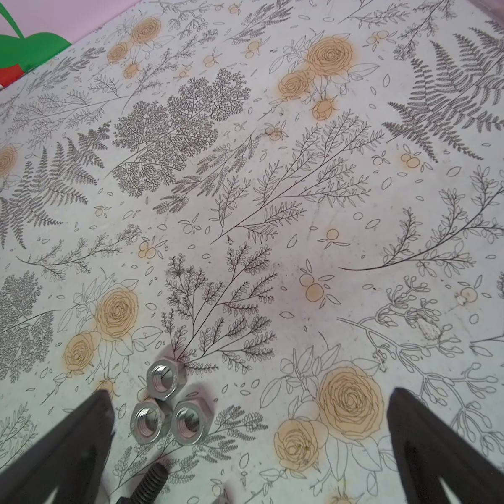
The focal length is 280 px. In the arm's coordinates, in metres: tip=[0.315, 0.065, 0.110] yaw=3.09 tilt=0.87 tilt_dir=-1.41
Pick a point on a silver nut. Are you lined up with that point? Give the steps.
Silver nut: at (167, 379)
Spot straight below the gripper: (287, 388)
Gap right in the picture ≈ -0.085 m
Gap up in the picture ≈ 0.005 m
Picture right, in the arm's axes = (cos(yaw), sin(yaw)) = (cos(3.09), sin(3.09)) = (-0.999, 0.052)
Picture up, in the arm's axes = (-sin(yaw), cos(yaw)) = (-0.052, -0.999)
Move = gap right × picture right + gap up × picture up = -0.085 × (-0.999, 0.052) + 0.005 × (-0.052, -0.999) = (0.085, -0.009) m
Target = tip + move = (0.315, 0.065) + (0.085, -0.009) = (0.400, 0.056) m
Length of the move = √(0.085² + (-0.009)²) = 0.085 m
Lined up (within 0.02 m)? 0.085 ≥ 0.02, so no
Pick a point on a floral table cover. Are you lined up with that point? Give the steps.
Floral table cover: at (321, 198)
Spot straight below the gripper: (287, 388)
Gap right in the picture ≈ 0.031 m
Gap up in the picture ≈ 0.128 m
Picture right, in the arm's axes = (cos(yaw), sin(yaw)) = (cos(3.09), sin(3.09)) = (-0.999, 0.052)
Picture up, in the arm's axes = (-sin(yaw), cos(yaw)) = (-0.052, -0.999)
Move = gap right × picture right + gap up × picture up = 0.031 × (-0.999, 0.052) + 0.128 × (-0.052, -0.999) = (-0.038, -0.126) m
Target = tip + move = (0.315, 0.065) + (-0.038, -0.126) = (0.277, -0.061) m
Length of the move = √((-0.038)² + (-0.126)²) = 0.132 m
Lined up (within 0.02 m)? 0.132 ≥ 0.02, so no
